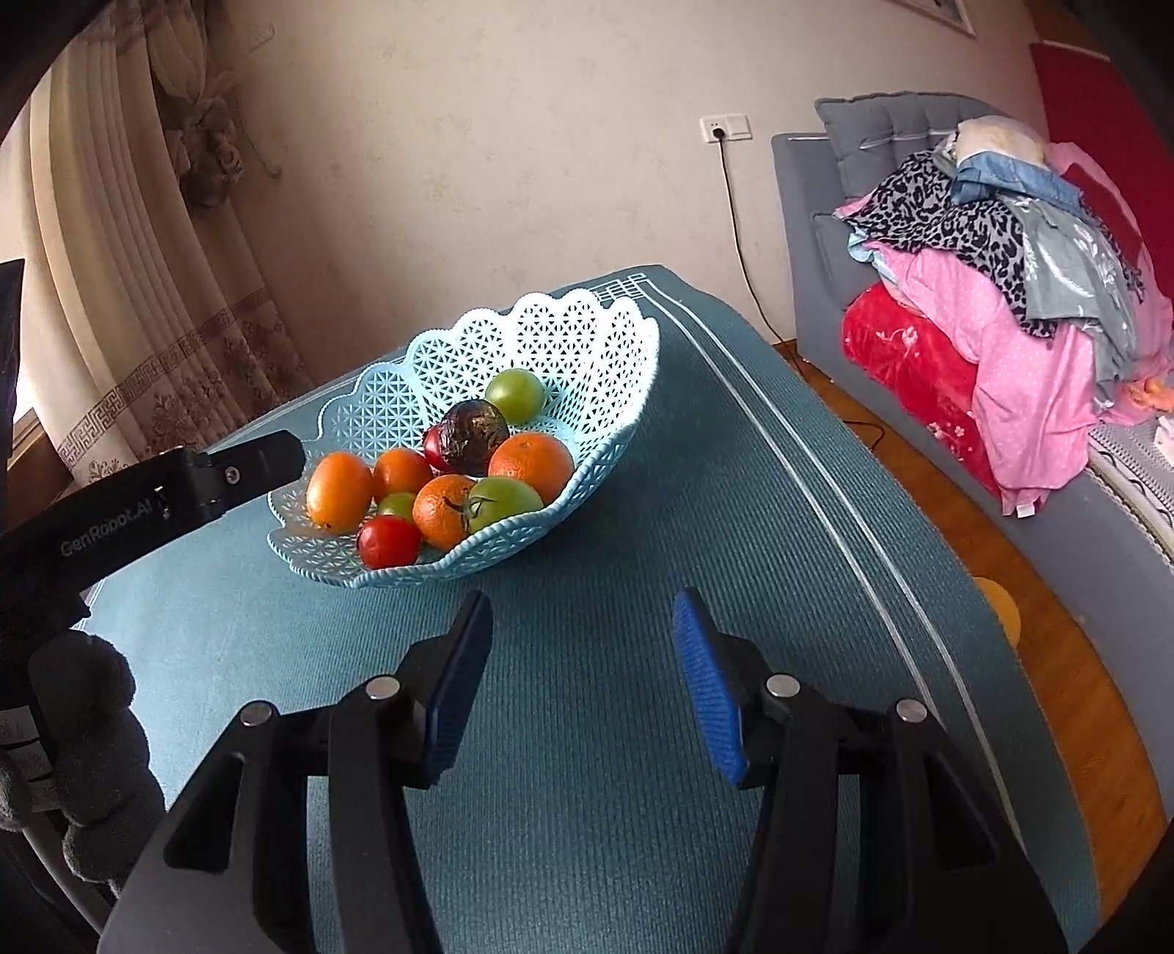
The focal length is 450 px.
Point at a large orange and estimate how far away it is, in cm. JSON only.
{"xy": [438, 511], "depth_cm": 17.6}
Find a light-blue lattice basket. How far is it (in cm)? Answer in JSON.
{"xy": [593, 356], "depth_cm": 25.2}
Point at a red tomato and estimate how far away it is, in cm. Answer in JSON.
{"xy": [389, 541], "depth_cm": 17.3}
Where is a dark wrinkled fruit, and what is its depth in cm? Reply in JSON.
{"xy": [475, 428], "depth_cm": 22.0}
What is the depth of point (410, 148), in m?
0.974
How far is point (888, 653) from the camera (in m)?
0.118
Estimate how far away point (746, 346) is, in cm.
28.2
